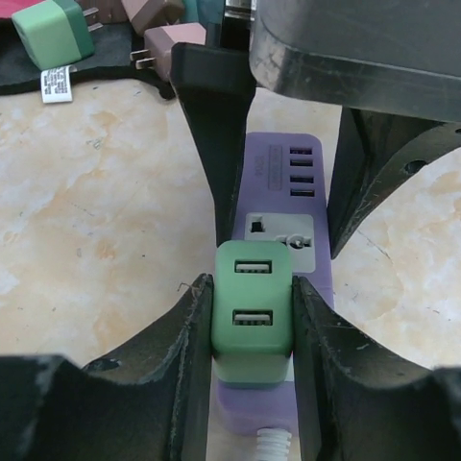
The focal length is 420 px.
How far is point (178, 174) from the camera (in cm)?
26.6
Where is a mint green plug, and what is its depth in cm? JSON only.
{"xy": [251, 333], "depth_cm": 12.4}
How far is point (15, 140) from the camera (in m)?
0.282
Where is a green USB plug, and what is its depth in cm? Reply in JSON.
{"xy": [53, 24], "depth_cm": 29.9}
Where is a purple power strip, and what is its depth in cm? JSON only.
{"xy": [281, 177], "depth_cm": 21.2}
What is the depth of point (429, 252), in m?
0.236
